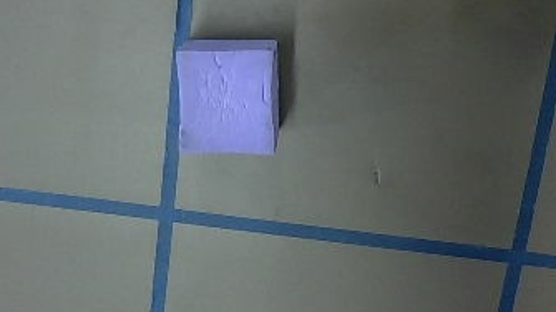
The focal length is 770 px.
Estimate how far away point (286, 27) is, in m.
0.49
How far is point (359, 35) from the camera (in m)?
0.49
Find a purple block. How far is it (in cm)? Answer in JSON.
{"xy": [228, 78], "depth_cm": 44.3}
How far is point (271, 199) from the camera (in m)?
0.52
